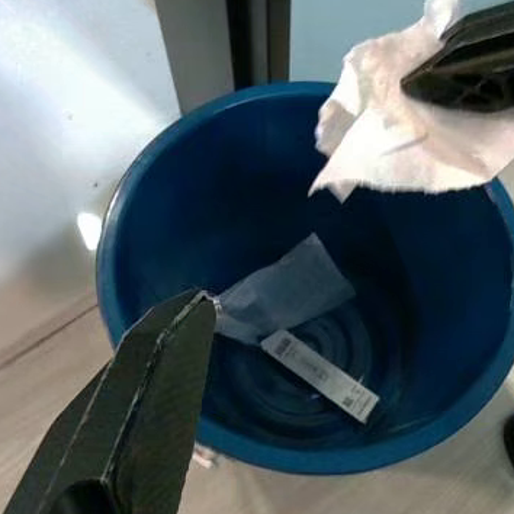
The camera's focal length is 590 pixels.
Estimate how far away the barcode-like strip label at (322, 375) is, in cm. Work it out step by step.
Real size ≈ 12.9 cm
Endpoints: (269, 335), (370, 411)
Apparent size = sqrt((370 - 269)^2 + (411 - 335)^2) = 126 px
Distance from the camera = focal length * real size / apparent size = 590 * 12.9 / 126 = 60.4 cm
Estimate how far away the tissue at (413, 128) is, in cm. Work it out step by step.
Real size ≈ 6.0 cm
Endpoints: (351, 48), (459, 189)
Apparent size = sqrt((459 - 351)^2 + (189 - 48)^2) = 178 px
Distance from the camera = focal length * real size / apparent size = 590 * 6.0 / 178 = 19.9 cm
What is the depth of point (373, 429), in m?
0.555
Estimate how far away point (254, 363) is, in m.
0.620
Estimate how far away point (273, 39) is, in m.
0.475
